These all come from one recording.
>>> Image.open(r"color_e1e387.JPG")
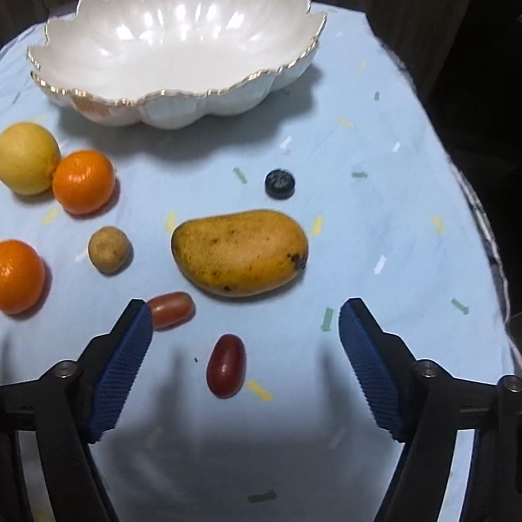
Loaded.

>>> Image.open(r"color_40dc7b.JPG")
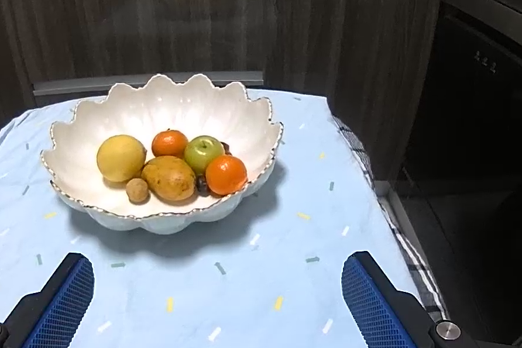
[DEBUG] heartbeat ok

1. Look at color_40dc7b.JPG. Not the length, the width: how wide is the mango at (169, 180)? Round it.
I'd estimate 0.06 metres.
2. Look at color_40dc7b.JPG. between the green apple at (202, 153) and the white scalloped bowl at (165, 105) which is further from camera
The white scalloped bowl is farther.
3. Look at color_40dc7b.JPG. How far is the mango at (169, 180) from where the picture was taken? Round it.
About 0.39 metres from the camera.
